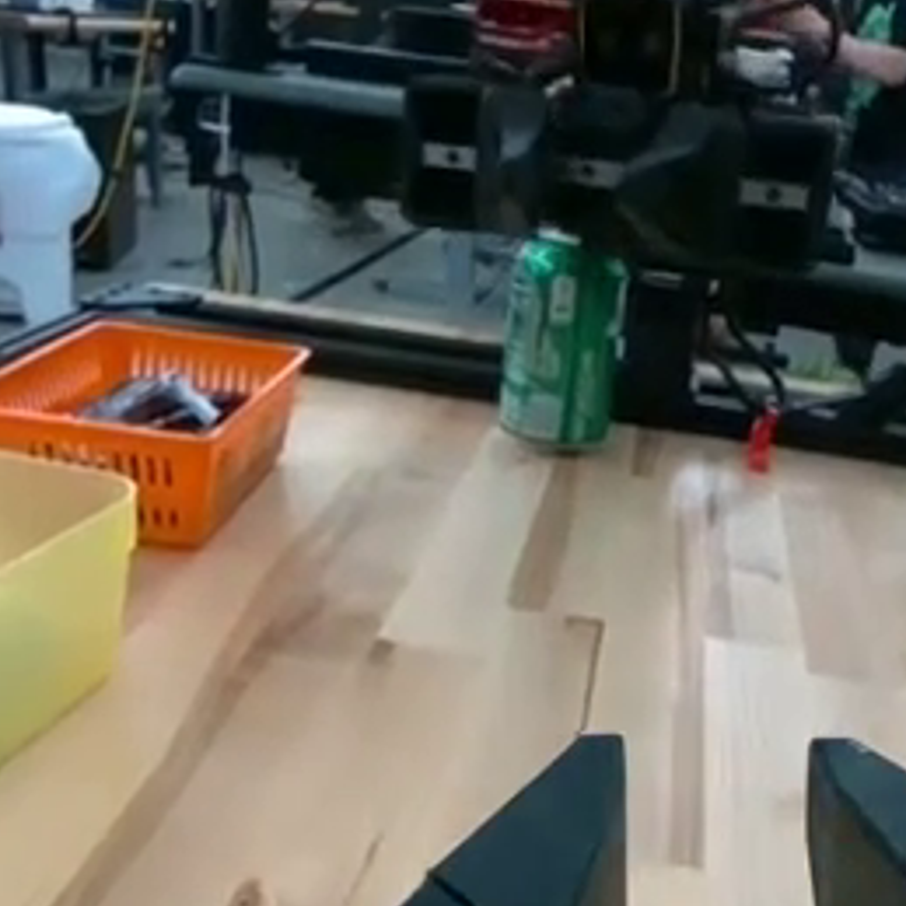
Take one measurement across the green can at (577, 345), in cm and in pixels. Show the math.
Physical span ≈ 6.2 cm
Endpoints: (510, 339), (618, 350)
Apparent span = √((618 - 510)² + (350 - 339)²) = 109 px
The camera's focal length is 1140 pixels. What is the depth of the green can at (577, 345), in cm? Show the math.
Distance from the camera = focal length × physical span / apparent span = 1140 × 6.2 / 109 = 64.8 cm
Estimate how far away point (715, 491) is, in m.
0.647
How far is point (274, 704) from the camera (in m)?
0.399
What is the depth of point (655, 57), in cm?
46.6
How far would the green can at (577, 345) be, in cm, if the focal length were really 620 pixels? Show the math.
Distance from the camera = focal length × physical span / apparent span = 620 × 6.2 / 109 = 35.3 cm
